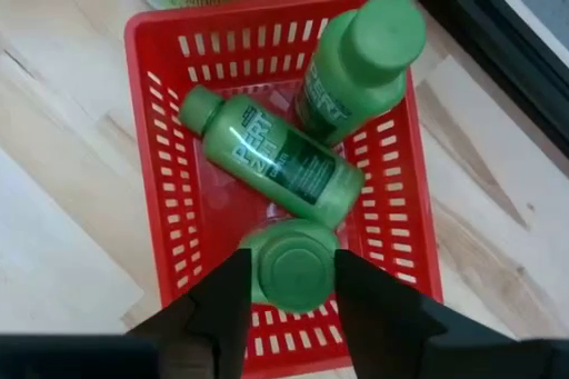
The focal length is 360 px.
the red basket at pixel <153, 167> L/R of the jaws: Left
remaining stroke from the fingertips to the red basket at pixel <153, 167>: 4.2 cm
